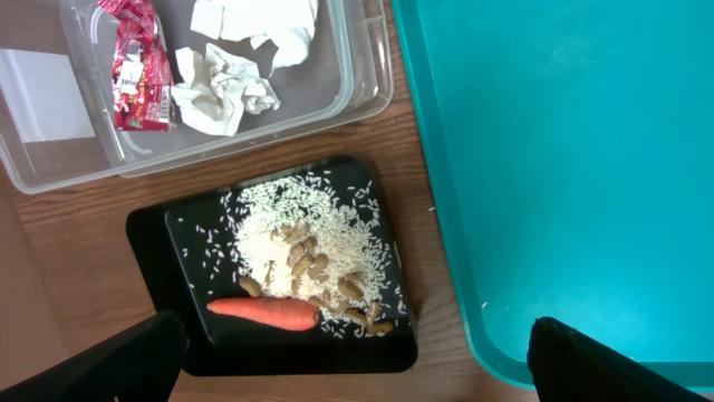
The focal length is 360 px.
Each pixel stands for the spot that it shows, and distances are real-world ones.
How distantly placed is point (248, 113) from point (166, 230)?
6.88 inches

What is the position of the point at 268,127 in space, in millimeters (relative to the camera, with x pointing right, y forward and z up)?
(-80, 321, 66)

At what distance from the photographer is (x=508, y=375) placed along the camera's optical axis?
11.59 inches

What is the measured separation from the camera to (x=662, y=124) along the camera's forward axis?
234 mm

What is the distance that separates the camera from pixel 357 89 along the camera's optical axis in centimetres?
29.2

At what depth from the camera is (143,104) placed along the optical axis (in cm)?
33.5

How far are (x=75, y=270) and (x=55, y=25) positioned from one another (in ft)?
0.995

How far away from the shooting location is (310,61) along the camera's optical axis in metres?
0.301

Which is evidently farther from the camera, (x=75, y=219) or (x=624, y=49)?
(x=75, y=219)

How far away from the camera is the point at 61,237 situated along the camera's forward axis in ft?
1.538

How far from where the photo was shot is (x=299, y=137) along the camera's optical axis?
1.059 ft

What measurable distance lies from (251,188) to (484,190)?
8.33 inches

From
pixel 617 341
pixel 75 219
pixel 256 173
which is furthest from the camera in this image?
pixel 75 219

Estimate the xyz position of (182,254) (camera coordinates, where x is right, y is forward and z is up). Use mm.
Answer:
(-195, 400, -58)

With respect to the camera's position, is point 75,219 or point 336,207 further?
point 75,219

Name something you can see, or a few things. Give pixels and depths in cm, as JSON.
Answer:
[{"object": "carrot", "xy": [264, 313], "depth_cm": 35.5}, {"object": "red wrapper", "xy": [140, 67], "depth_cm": 32.6}]

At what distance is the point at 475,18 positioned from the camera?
0.834 feet

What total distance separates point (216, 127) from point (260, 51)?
7.5 centimetres
